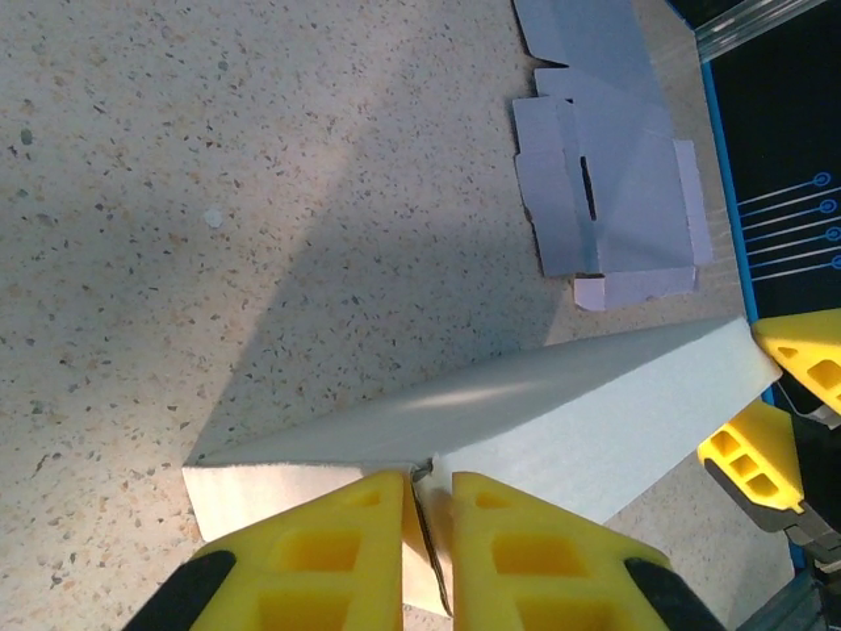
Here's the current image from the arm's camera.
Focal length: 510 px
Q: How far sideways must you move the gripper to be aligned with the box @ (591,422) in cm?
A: For the fingers to line up with the box @ (591,422), the hand should shift 4.3 cm to the right.
